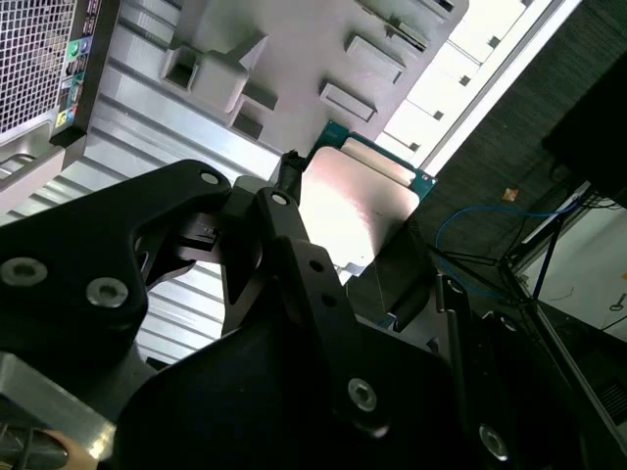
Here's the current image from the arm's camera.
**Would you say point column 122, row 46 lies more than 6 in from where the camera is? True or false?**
True

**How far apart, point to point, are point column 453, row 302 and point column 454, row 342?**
Around 20 mm, point to point.

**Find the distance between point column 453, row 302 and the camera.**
I'd estimate 111 mm.

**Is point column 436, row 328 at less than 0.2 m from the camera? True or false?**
True

